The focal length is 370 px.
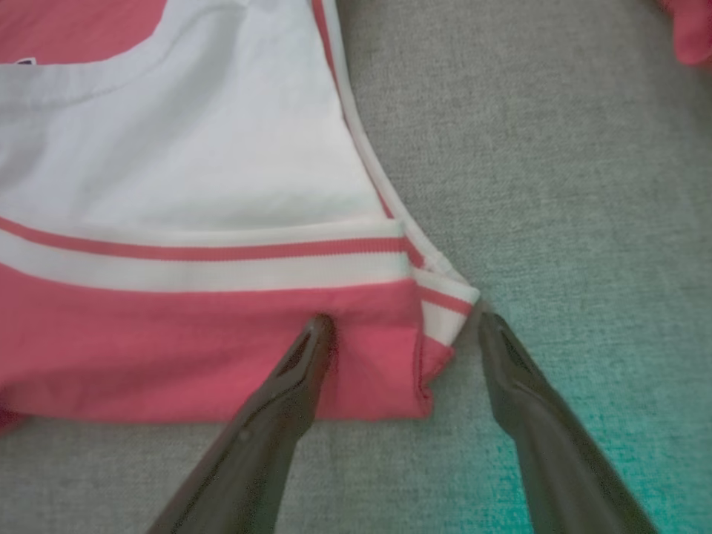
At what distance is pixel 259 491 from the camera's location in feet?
0.210

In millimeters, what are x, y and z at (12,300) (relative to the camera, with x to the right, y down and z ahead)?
(-111, 11, 126)

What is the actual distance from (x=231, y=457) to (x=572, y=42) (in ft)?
0.498

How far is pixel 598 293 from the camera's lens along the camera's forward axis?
0.293 feet

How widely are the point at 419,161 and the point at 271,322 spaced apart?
0.066 metres

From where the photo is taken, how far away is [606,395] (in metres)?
0.082

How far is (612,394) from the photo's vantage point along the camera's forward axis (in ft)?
0.267

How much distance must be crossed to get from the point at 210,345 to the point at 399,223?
0.063 m

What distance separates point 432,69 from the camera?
0.126 meters

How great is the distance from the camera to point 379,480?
89 millimetres

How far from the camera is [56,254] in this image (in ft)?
0.411

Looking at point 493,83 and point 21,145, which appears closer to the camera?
point 493,83

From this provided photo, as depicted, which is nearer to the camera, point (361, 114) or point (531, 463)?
point (531, 463)

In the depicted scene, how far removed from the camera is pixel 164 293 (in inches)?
4.37

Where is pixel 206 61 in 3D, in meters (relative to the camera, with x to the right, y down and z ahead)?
(-0.051, -0.071, 0.137)

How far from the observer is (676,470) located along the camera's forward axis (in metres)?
0.073

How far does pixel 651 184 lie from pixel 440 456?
95 millimetres

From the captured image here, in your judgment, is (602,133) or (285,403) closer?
(285,403)

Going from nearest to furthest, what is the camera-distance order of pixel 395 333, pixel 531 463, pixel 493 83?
pixel 531 463 → pixel 395 333 → pixel 493 83

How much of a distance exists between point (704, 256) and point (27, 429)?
20.5cm

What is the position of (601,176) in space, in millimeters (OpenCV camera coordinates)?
(70, -26, 99)

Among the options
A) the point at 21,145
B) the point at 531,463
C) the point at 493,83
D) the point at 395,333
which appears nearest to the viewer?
the point at 531,463

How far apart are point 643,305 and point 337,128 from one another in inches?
4.01
